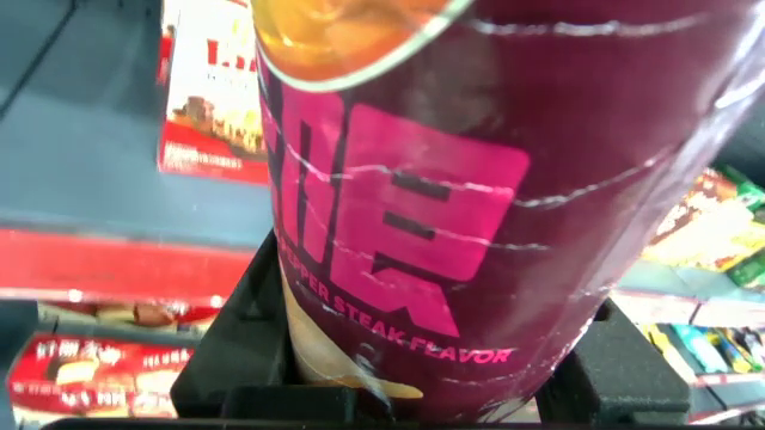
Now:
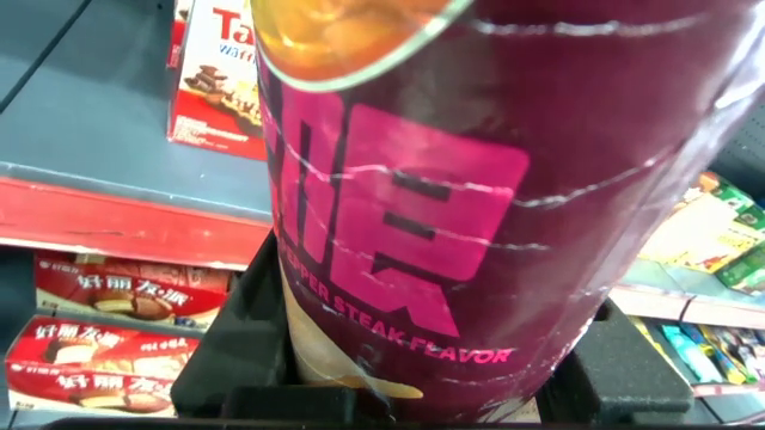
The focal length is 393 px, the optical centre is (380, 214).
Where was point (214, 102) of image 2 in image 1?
[205, 130]
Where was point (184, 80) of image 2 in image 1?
[172, 111]
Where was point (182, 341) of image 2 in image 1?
[184, 352]
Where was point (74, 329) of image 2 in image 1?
[75, 344]
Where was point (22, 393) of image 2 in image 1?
[25, 410]
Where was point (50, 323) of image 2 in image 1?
[50, 339]
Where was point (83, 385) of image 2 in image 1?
[86, 402]
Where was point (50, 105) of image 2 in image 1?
[32, 137]
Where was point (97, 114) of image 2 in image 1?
[83, 143]
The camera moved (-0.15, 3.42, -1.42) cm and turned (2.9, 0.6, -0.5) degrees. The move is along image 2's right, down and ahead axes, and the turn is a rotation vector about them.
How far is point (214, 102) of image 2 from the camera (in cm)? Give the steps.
Match in image 1: (205, 130)
Lens distortion: small
Without the rotation = (205, 130) rotated by (-2.9, -0.6, 0.5) degrees = (202, 149)
Shift in y = 149 - 102 = 47 px
Pixels from centre = 149 - 214 = -65 px
Depth = (focal length · move down - pixels from centre · move ahead) / shift = (393 · 3.42 - (-65) · (-1.42)) / 47 = (1344.06 - 92.3) / 47 = 1251.76 / 47 = 26.6 cm
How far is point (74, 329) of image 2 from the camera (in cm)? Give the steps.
Match in image 1: (75, 344)
Lens distortion: small
Without the rotation = (75, 344) rotated by (-2.9, -0.6, 0.5) degrees = (61, 365)
Shift in y = 365 - 329 = 36 px
Pixels from centre = 365 - 214 = 151 px
Depth = (focal length · move down - pixels from centre · move ahead) / shift = (393 · 3.42 - 151 · (-1.42)) / 36 = (1344.06 - (-214.42)) / 36 = 1558.48 / 36 = 43.3 cm
